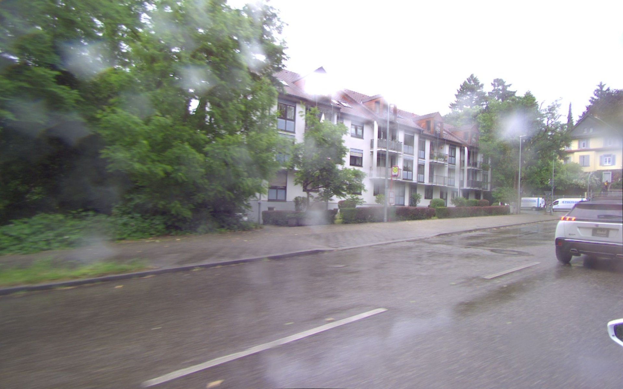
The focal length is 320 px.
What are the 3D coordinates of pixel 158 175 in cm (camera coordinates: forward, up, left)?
(1083, 69, 527)

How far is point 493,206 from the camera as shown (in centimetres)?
3233

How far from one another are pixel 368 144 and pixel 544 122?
21.5 metres

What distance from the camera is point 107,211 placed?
11.2 metres

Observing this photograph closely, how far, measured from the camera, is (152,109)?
10.6 metres

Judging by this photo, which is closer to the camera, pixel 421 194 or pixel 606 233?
pixel 606 233

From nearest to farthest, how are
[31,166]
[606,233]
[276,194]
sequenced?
[606,233] < [31,166] < [276,194]

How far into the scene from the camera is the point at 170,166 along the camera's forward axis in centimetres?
1064

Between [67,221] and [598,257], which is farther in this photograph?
[67,221]

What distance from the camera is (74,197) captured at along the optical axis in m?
12.8

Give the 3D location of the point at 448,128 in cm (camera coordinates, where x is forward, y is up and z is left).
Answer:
(4630, 950, -1951)

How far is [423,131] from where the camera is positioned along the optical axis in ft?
123

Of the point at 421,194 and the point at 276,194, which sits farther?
the point at 421,194

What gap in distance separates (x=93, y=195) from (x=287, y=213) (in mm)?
9770

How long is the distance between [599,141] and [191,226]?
253 feet

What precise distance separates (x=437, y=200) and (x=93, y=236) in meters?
25.6

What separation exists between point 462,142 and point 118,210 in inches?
1702

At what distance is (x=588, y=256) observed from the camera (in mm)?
7063

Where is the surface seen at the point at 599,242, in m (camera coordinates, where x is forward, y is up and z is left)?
(6.91, -0.95, -6.18)

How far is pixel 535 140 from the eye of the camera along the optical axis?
127ft

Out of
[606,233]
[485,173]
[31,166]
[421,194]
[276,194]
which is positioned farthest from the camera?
[485,173]

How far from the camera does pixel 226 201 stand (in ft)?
45.3

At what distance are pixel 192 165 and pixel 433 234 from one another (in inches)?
389
